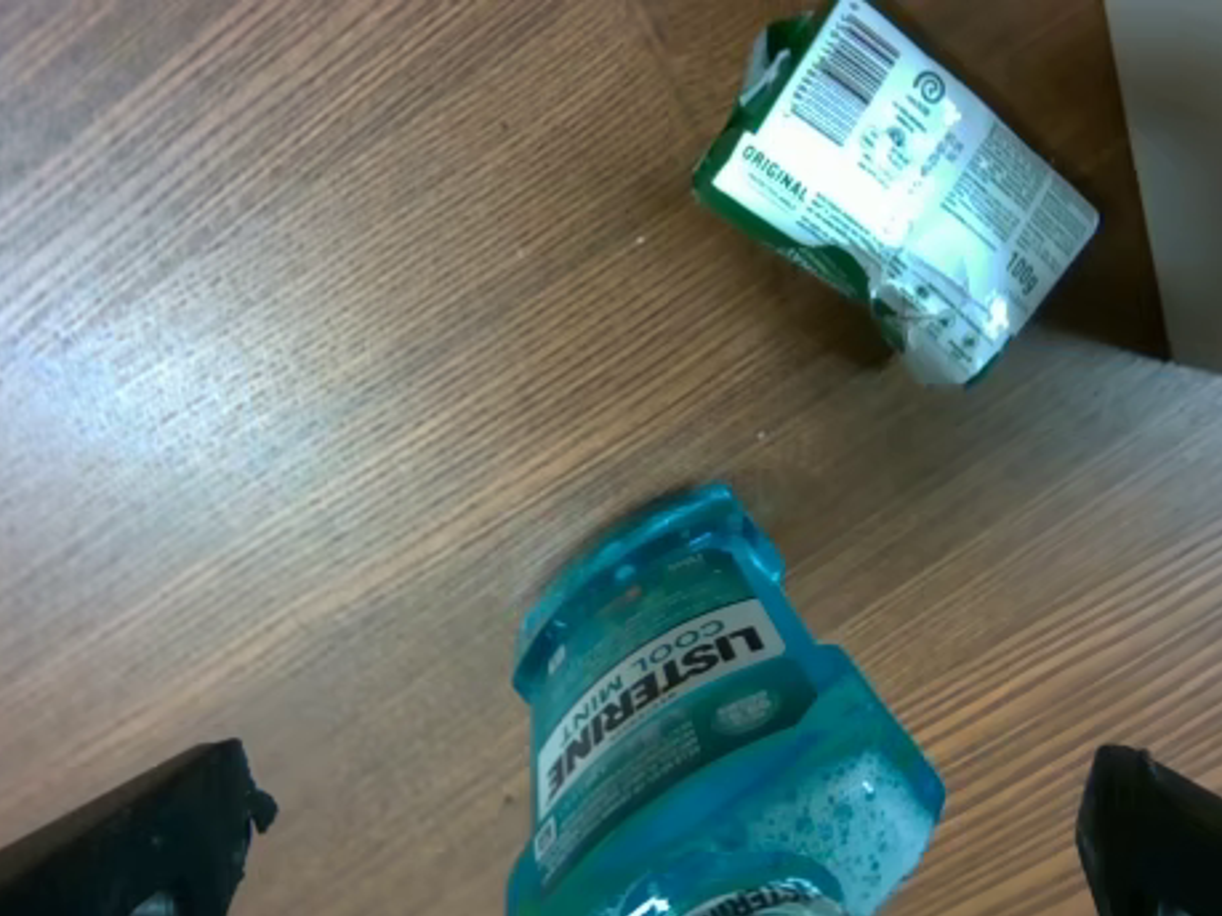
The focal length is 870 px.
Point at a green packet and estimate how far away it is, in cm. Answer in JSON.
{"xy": [906, 187], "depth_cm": 19.9}
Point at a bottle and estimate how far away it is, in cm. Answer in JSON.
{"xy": [682, 746], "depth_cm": 13.9}
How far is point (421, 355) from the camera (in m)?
0.227
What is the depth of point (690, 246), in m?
0.228
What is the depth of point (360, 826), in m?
0.266
